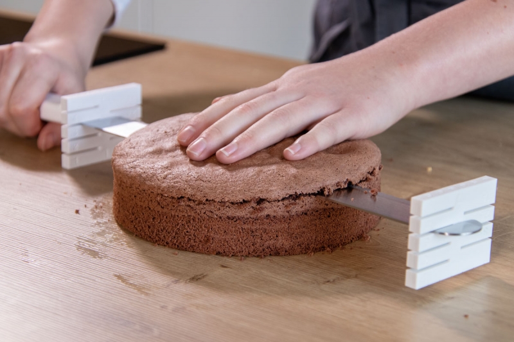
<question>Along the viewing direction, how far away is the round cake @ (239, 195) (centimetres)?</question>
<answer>63.2</answer>
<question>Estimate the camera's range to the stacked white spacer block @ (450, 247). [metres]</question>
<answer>0.602</answer>
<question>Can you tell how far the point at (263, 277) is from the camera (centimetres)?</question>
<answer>62.5</answer>
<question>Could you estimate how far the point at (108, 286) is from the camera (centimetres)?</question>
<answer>60.9</answer>
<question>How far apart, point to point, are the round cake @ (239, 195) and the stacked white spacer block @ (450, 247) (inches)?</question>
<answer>6.0</answer>
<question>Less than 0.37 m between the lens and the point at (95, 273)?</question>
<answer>no</answer>
